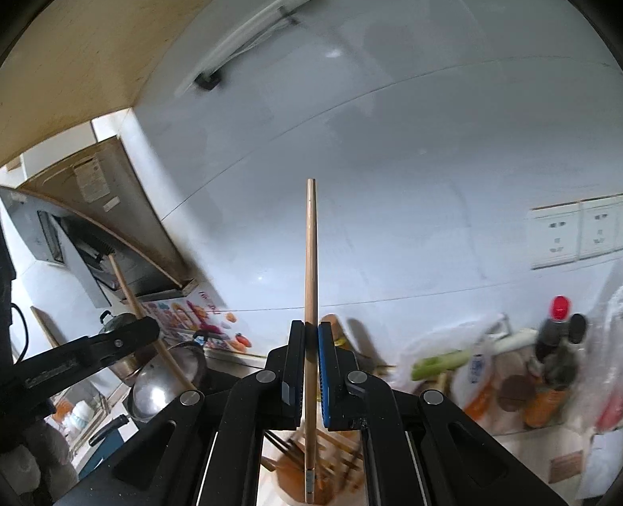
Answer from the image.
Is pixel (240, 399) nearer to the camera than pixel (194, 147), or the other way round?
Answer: Pixel (240, 399)
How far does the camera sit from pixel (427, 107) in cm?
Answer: 22.3 centimetres
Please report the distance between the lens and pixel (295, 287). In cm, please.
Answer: 46.5 centimetres
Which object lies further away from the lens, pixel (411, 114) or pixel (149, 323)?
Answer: Pixel (411, 114)
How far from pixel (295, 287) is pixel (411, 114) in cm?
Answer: 35.3 centimetres
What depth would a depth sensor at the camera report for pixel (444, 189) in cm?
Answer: 26.5 centimetres
